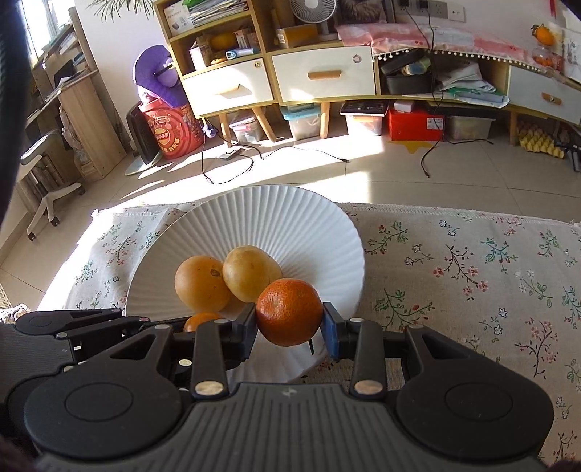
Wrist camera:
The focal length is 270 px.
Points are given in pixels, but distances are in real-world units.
The vector from the point at (101,192) to the point at (462,271) has a length of sixty-seven inches.
Looking at the point at (175,298) and the point at (321,294), the one further back is the point at (175,298).
Of the point at (365,301) and the point at (101,192), the more distant from the viewpoint is the point at (101,192).
